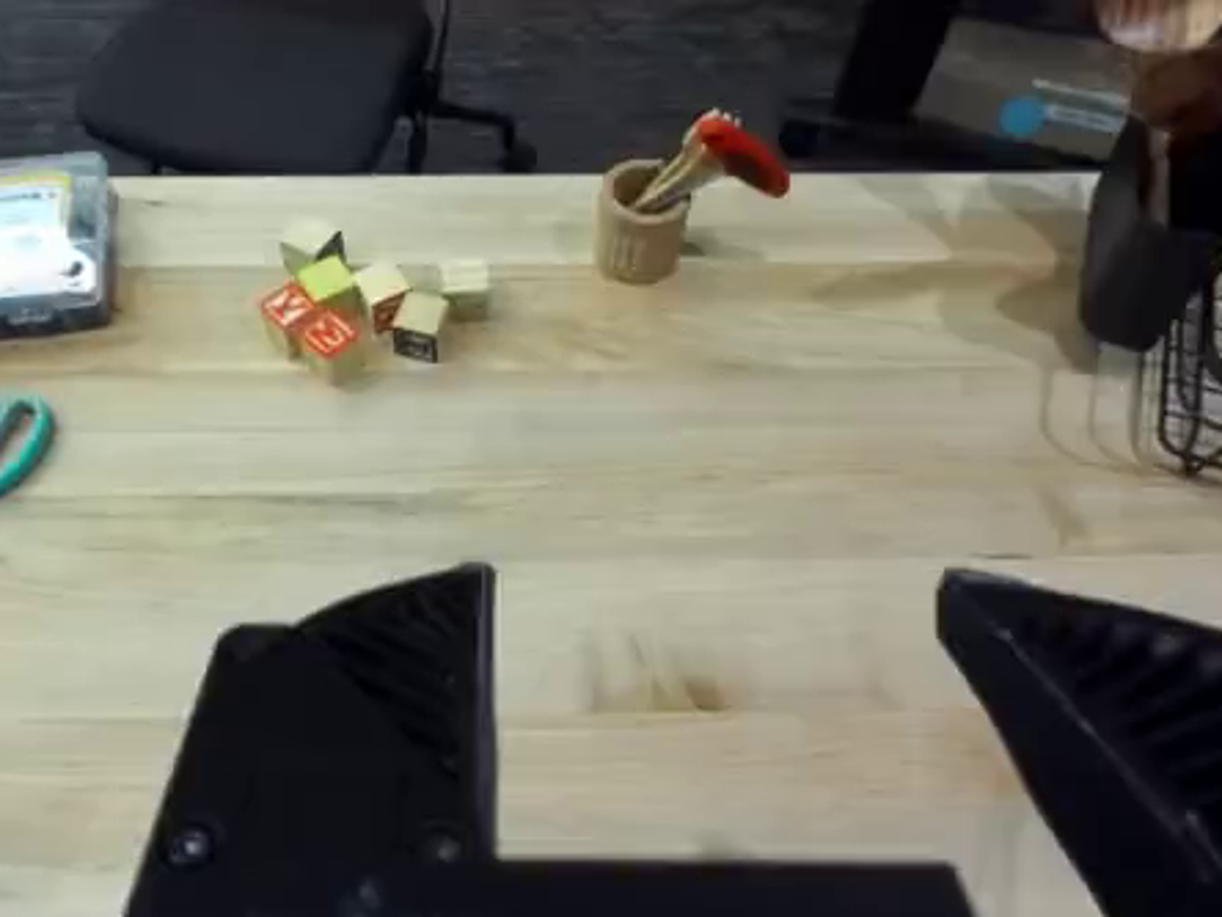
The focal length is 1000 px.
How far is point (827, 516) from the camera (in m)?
0.60
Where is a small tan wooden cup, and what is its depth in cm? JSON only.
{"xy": [634, 235], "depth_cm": 64.9}
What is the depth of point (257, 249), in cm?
70.2
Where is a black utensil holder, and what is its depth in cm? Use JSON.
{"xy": [1149, 262], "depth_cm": 56.2}
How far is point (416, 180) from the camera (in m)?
0.73
